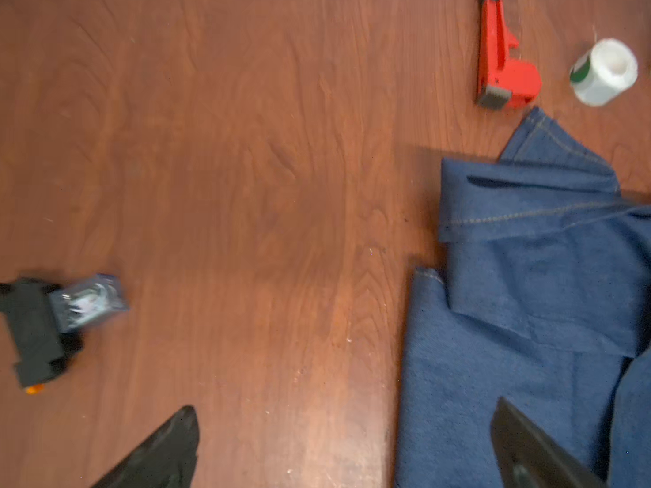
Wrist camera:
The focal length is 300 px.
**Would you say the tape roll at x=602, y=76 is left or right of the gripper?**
right

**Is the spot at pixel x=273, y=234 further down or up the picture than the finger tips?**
up

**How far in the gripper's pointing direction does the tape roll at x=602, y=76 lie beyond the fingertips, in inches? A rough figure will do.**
approximately 11 in

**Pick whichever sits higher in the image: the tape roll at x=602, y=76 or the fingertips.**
the tape roll at x=602, y=76

